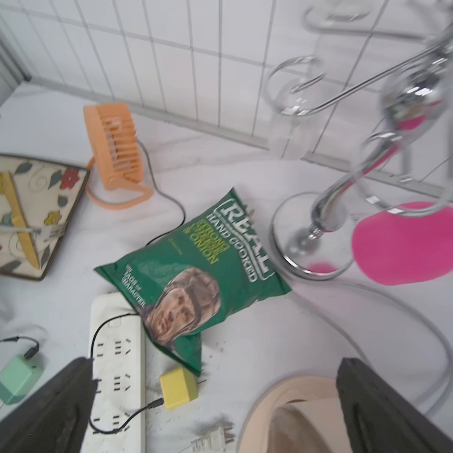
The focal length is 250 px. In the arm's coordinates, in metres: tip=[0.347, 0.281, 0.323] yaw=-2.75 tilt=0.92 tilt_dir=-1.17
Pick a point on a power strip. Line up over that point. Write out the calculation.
Power strip: at (118, 369)
Where the gripper would land: (224, 362)
Offset right in the image ≈ -0.147 m
Offset up in the image ≈ -0.010 m
Image right, in the arm's axes = (cos(yaw), sin(yaw)) = (cos(-2.75), sin(-2.75)) = (-0.924, -0.382)
Image up, in the arm's axes = (-sin(yaw), cos(yaw)) = (0.382, -0.924)
Move = offset right * image right + offset up * image up = -0.147 * (-0.924, -0.382) + (-0.010) * (0.382, -0.924) = (0.132, 0.065) m
Target = tip + move = (0.347, 0.281) + (0.132, 0.065) = (0.479, 0.346) m
Length of the move = sqrt(0.132^2 + 0.065^2) = 0.147 m
Lined up already (within 0.02 m)? 0.147 >= 0.02, so no
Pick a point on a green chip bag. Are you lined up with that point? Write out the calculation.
Green chip bag: at (203, 272)
Where the gripper would land: (224, 362)
Offset right in the image ≈ -0.027 m
Offset up in the image ≈ 0.099 m
Image right, in the arm's axes = (cos(yaw), sin(yaw)) = (cos(-2.75), sin(-2.75)) = (-0.924, -0.382)
Image up, in the arm's axes = (-sin(yaw), cos(yaw)) = (0.382, -0.924)
Move = offset right * image right + offset up * image up = -0.027 * (-0.924, -0.382) + 0.099 * (0.382, -0.924) = (0.063, -0.081) m
Target = tip + move = (0.347, 0.281) + (0.063, -0.081) = (0.410, 0.200) m
Length of the move = sqrt(0.063^2 + (-0.081)^2) = 0.103 m
Lined up (within 0.02 m)? 0.103 >= 0.02, so no
